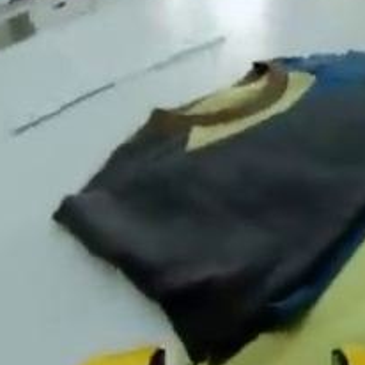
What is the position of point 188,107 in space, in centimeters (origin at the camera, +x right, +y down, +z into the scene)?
(0.4, -6.5, 32.4)

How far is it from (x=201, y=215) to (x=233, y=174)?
41mm

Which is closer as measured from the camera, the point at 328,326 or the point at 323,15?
the point at 328,326

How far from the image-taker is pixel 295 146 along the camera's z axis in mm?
245

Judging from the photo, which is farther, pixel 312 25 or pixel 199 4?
pixel 199 4

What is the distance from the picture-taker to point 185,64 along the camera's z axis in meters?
0.428

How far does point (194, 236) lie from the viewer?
192 millimetres

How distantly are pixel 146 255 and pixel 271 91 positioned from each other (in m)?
0.196

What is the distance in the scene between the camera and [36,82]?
0.511 metres

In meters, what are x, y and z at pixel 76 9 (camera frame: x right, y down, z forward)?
(-0.688, -1.060, 2.108)

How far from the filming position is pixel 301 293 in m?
0.153

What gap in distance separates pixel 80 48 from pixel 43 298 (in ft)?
1.689

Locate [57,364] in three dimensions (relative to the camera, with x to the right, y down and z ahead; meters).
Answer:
(-0.063, 0.085, 0.160)

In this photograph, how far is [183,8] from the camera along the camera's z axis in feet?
2.335

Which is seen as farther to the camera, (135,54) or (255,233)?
(135,54)

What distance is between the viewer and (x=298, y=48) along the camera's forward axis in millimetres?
413

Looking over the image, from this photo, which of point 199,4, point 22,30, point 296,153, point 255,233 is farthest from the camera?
point 22,30

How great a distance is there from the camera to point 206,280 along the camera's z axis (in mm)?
161

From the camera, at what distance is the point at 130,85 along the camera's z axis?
408 millimetres

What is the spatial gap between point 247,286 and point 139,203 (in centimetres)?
9.5

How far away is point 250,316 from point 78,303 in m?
0.093

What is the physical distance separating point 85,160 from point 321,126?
7.29 inches

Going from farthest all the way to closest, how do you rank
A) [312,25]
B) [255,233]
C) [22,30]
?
1. [22,30]
2. [312,25]
3. [255,233]
